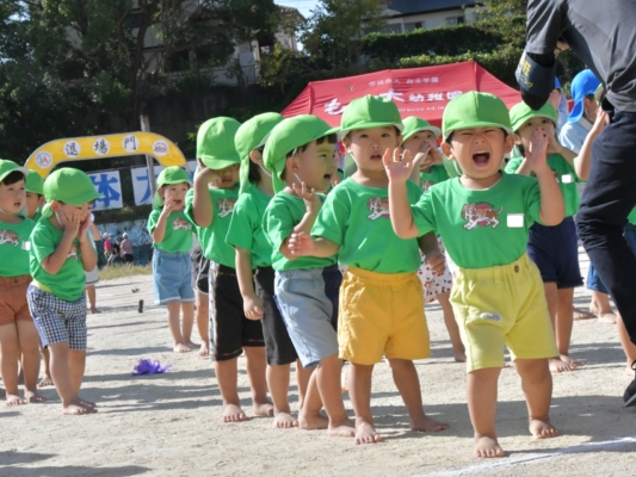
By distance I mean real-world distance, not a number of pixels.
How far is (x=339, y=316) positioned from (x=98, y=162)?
1405 inches

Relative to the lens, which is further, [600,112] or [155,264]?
[155,264]

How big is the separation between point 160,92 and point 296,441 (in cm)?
3822

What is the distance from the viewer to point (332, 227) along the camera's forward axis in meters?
4.90

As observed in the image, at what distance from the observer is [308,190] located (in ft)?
16.6

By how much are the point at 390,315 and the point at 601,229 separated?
1.07 m

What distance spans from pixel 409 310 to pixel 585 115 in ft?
7.93

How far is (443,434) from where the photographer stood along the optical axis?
479 centimetres

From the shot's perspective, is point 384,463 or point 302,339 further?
point 302,339

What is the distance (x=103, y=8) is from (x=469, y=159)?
117 ft

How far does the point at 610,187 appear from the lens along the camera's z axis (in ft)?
14.0

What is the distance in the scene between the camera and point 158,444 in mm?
5260

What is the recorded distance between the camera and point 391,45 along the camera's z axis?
42709 mm

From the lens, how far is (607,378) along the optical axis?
580 centimetres

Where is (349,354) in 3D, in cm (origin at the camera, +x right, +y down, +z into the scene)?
(15, 55, 481)

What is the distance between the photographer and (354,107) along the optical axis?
16.2 ft

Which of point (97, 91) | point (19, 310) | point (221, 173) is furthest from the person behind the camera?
point (97, 91)

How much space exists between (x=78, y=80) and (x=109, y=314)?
27984mm

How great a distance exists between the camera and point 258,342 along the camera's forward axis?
6.03 m

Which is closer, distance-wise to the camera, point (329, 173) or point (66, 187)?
point (329, 173)

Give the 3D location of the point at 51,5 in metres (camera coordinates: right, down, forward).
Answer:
(-10.11, -8.86, 38.44)

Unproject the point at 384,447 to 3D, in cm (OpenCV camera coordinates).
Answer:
(30, 95, 459)

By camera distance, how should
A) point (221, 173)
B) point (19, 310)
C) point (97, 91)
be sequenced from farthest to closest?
point (97, 91), point (19, 310), point (221, 173)
